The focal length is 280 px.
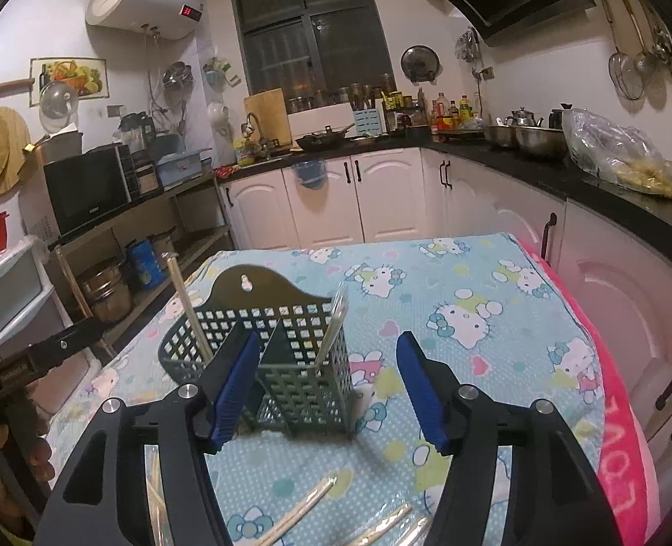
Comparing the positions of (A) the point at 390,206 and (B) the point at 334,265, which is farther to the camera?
(A) the point at 390,206

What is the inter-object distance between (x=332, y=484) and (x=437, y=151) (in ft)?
4.218

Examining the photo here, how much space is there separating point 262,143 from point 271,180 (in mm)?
471

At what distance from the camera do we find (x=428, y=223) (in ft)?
5.174

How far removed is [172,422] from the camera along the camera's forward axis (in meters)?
0.057

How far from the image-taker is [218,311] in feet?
0.909

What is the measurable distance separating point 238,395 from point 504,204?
0.756m

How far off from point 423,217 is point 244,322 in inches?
59.72

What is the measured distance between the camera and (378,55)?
161.2 cm

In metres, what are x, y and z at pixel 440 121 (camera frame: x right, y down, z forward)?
(0.667, -0.945, 1.480)

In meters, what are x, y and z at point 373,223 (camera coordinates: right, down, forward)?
(0.228, -0.295, 1.655)

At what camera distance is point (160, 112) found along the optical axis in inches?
54.44

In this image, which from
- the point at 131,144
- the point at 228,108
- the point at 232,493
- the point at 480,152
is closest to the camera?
the point at 232,493

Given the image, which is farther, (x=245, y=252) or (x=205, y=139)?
(x=205, y=139)

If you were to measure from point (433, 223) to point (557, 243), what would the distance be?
3.642 ft

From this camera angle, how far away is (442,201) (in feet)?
4.060

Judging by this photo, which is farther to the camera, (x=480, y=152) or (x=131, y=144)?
(x=131, y=144)

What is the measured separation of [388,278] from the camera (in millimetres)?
483

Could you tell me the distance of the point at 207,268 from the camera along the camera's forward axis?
25.53 inches

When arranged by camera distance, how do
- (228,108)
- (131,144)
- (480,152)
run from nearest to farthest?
(480,152)
(131,144)
(228,108)

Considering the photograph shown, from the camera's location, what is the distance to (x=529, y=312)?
0.327 meters

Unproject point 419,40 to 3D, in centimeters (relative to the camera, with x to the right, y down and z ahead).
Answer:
(63.3, -171.5, 145.5)

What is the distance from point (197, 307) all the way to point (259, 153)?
182.4 cm
